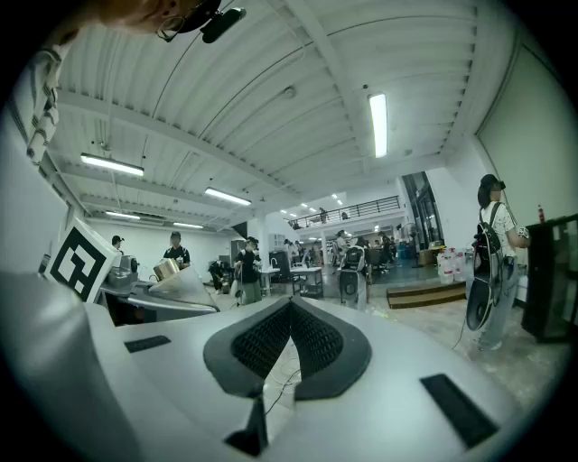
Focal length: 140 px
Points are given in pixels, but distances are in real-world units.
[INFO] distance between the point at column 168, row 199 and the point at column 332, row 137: 428.0 centimeters
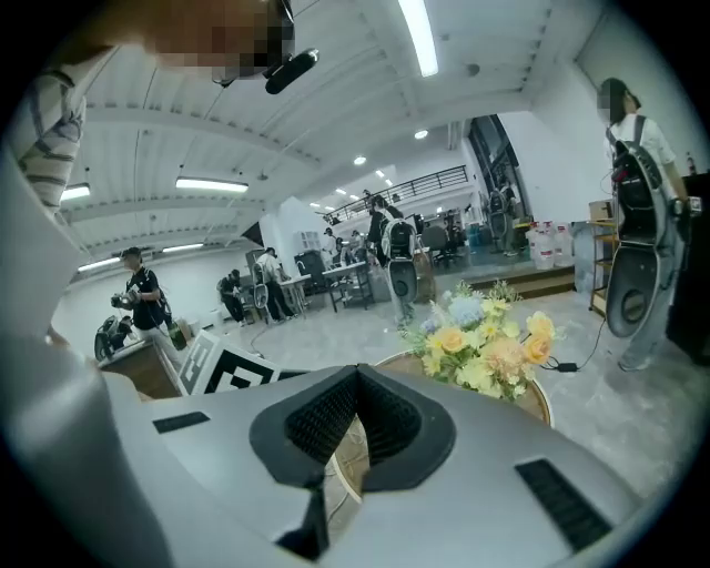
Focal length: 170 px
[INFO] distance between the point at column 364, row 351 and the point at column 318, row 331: 99.6 centimeters
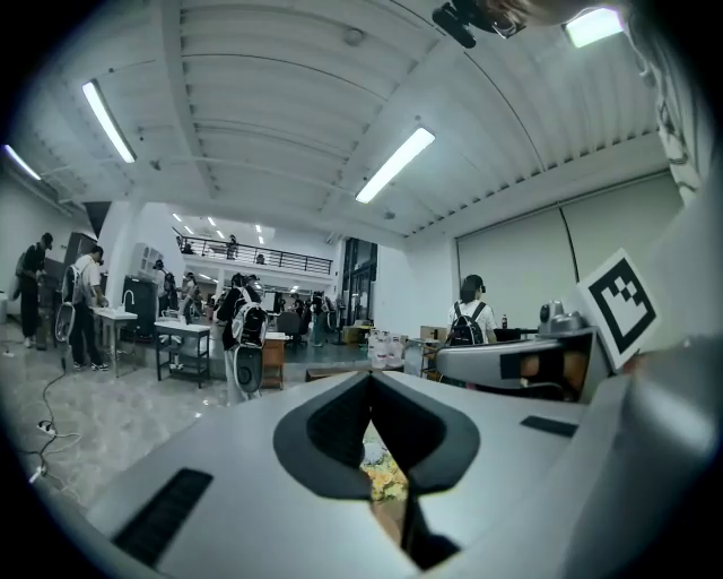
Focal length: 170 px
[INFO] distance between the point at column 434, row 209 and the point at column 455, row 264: 97.7 centimeters
